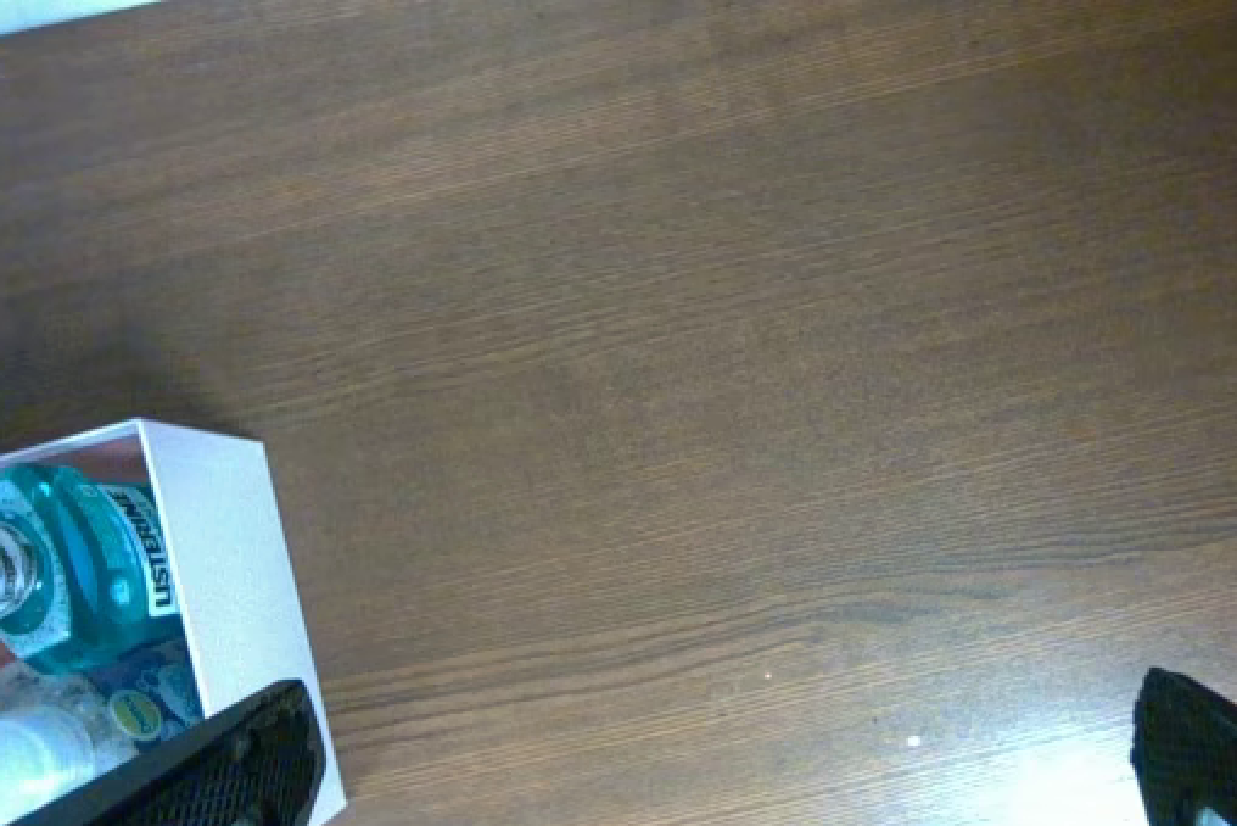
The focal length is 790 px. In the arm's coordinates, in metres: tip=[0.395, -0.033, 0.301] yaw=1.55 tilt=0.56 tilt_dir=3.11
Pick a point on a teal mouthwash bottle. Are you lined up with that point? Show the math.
Teal mouthwash bottle: pixel (49, 568)
Where the gripper would land: (695, 585)
Offset right in the image ≈ -0.228 m
Offset up in the image ≈ 0.010 m
Image right, in the arm's axes = (cos(yaw), sin(yaw)) = (cos(1.55), sin(1.55)) = (0.021, 1.000)
Image up, in the arm's axes = (-sin(yaw), cos(yaw)) = (-1.000, 0.021)
Move = offset right × image right + offset up × image up = -0.228 × (0.021, 1.000) + 0.010 × (-1.000, 0.021) = (-0.015, -0.228) m
Goal = tip + move = (0.395, -0.033) + (-0.015, -0.228) = (0.380, -0.261) m
Distance to move = √((-0.015)² + (-0.228)²) = 0.228 m
Lined up (within 0.02 m)? 0.228 ≥ 0.02, so no
